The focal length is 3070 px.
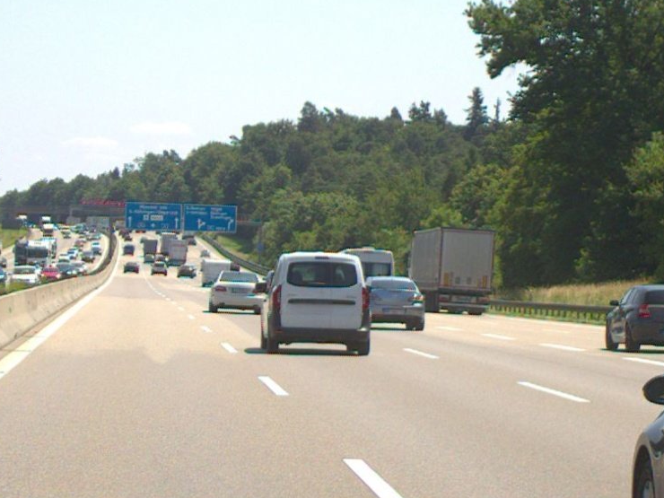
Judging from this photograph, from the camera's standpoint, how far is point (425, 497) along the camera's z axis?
20518mm

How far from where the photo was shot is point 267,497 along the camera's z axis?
65.6 ft

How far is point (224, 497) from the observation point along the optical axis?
1994cm

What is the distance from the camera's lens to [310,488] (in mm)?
21019

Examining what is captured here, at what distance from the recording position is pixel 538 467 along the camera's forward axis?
949 inches
